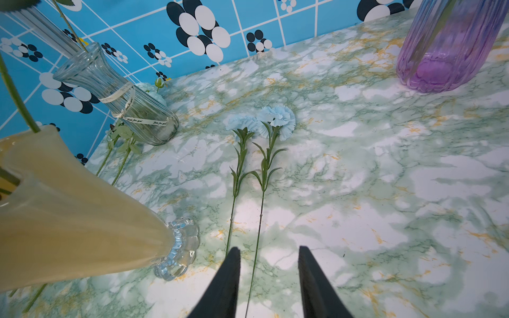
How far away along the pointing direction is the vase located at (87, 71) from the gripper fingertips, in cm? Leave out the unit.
29.1

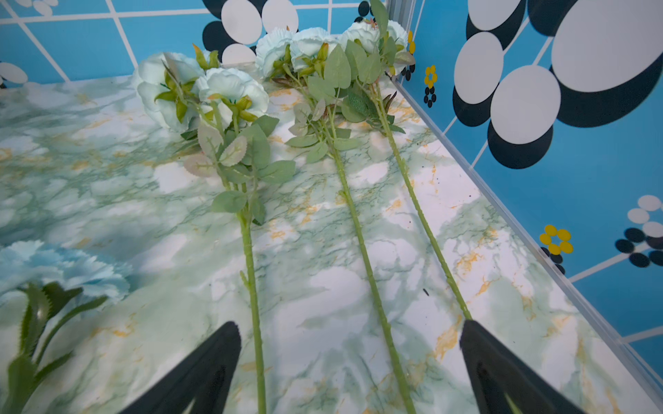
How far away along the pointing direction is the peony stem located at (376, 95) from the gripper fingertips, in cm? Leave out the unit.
28.6

